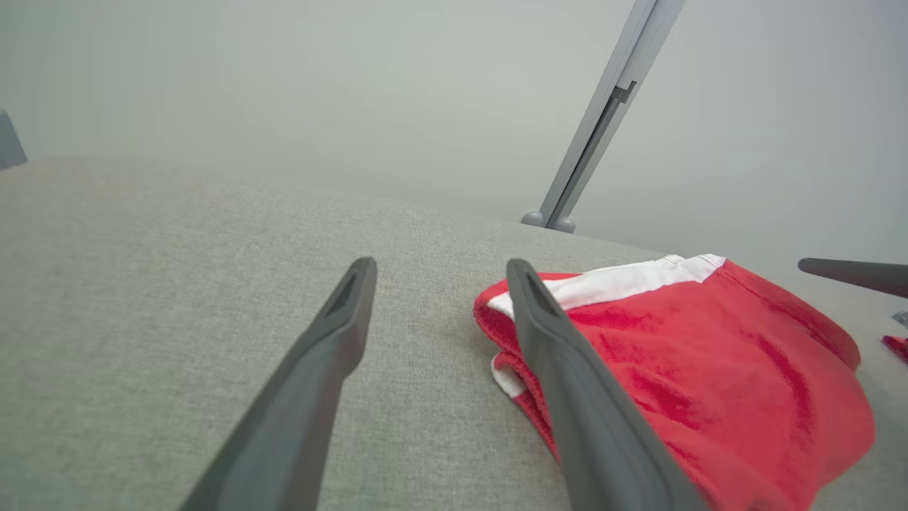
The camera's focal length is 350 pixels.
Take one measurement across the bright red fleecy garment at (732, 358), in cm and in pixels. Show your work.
Physical span ≈ 19.4 cm
Endpoints: (659, 260), (826, 483)
Span in the image = sqrt((826 - 659)^2 + (483 - 260)^2) = 279 px
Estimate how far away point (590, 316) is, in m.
0.249
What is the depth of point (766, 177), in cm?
65.0
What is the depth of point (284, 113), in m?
0.565
